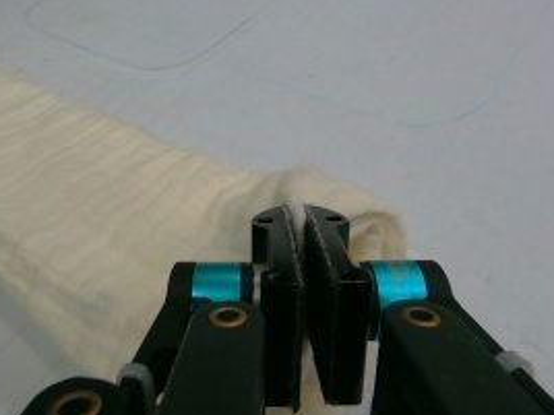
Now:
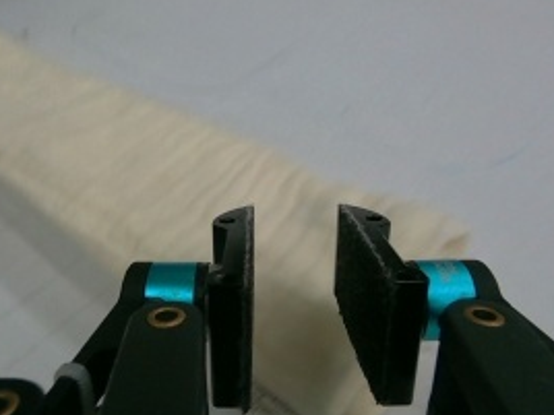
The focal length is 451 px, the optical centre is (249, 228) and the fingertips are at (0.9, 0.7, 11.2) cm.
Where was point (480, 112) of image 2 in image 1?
[444, 68]
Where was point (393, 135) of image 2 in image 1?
[359, 98]
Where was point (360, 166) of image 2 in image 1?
[327, 132]
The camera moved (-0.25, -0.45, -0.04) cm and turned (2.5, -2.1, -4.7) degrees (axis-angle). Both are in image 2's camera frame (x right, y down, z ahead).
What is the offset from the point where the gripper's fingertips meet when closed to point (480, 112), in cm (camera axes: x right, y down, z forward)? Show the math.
In image 1: (444, 68)
Lens distortion: small
Without the rotation = (444, 68) rotated by (-2.5, 2.1, 4.7) degrees = (473, 104)
Disparity in y = 104 − 112 = -8 px, too small to triangulate
Estimated depth ≈ 20.7 cm
Right of the camera = (x − centre x) × depth / focal length = (480 − 249) × 20.7 / 451 = 10.6 cm
Down from the camera = (y − centre y) × depth / focal length = (112 − 228) × 20.7 / 451 = -5.3 cm
From the fingertips = (right, down, depth) − fingertips = (10.6, -5.3, 20.7) − (0.9, 0.7, 11.2) = (9.7, -6.0, 9.5) cm
Between the fingers? no
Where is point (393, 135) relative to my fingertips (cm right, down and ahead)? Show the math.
In image 1: (359, 98)
Lens distortion: small
Without the rotation = (359, 98) rotated by (-2.5, 2.1, 4.7) degrees = (385, 128)
Disparity in x = 385 − 393 = -8 px, too small to triangulate
Estimated depth ≈ 20.1 cm
Right of the camera = (x − centre x) × depth / focal length = (393 − 249) × 20.1 / 451 = 6.4 cm
Down from the camera = (y − centre y) × depth / focal length = (135 − 228) × 20.1 / 451 = -4.1 cm
From the fingertips = (right, down, depth) − fingertips = (6.4, -4.1, 20.1) − (0.9, 0.7, 11.2) = (5.5, -4.8, 8.9) cm
Between the fingers? no
